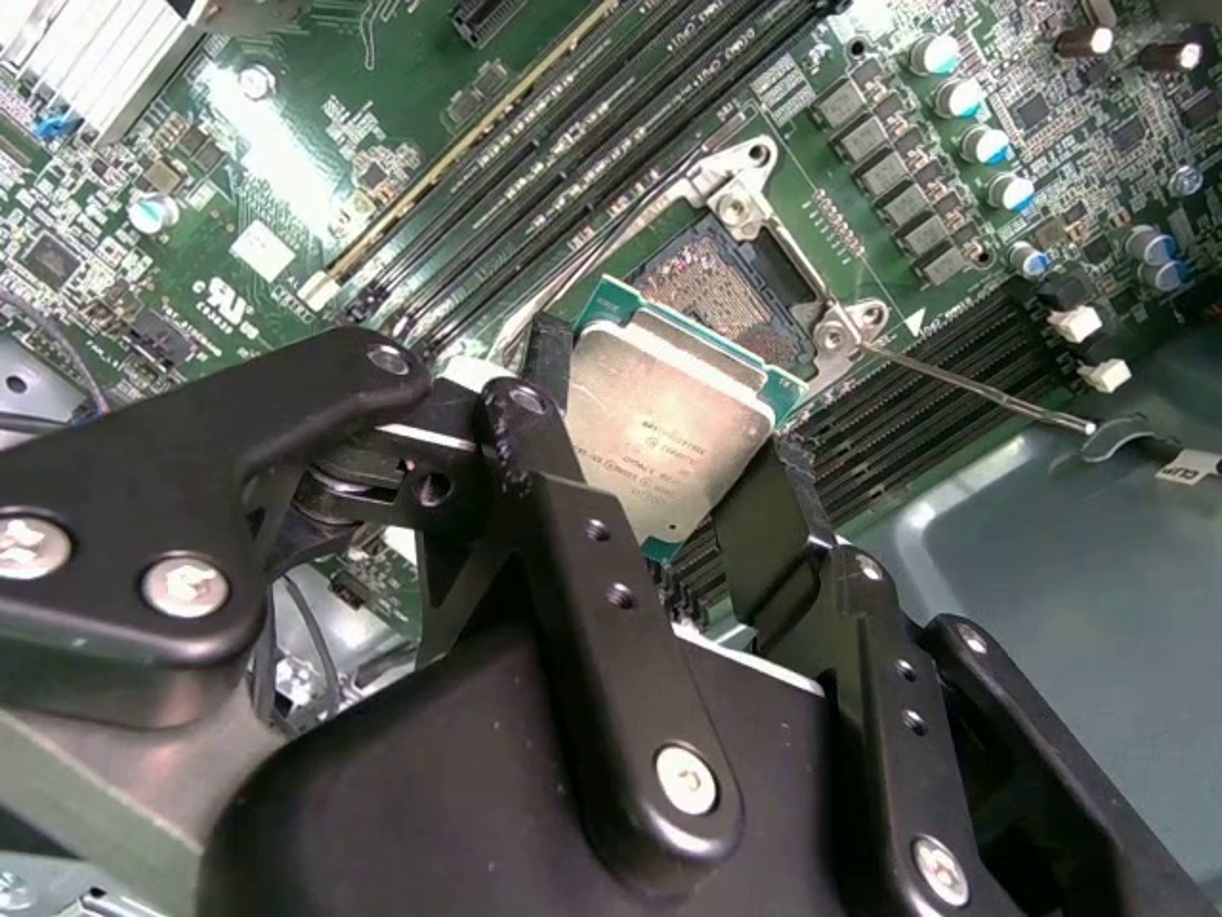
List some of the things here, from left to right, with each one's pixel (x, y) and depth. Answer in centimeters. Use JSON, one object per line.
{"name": "silver metal heatsink", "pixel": [100, 63], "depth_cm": 17.1}
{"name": "silver cylindrical capacitor", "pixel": [155, 213], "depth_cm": 18.9}
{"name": "black memory slot", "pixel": [478, 184], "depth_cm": 19.1}
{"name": "black memory slot", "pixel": [592, 146], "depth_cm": 18.8}
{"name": "silver cylindrical capacitor", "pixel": [942, 54], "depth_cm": 17.4}
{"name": "silver cylindrical capacitor", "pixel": [955, 98], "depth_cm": 17.8}
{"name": "silver cylindrical capacitor", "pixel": [980, 144], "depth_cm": 18.3}
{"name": "silver cylindrical capacitor", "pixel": [1007, 191], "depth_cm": 18.9}
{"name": "silver cylindrical capacitor", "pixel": [1028, 260], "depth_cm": 19.9}
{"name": "green computer motherboard", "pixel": [1030, 193], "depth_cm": 18.9}
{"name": "white plastic connector", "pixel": [1075, 325], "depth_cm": 19.5}
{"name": "white plastic connector", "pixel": [1110, 375], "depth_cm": 20.2}
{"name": "silver cylindrical capacitor", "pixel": [1148, 245], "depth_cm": 19.8}
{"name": "silver cylindrical capacitor", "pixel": [1169, 277], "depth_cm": 20.0}

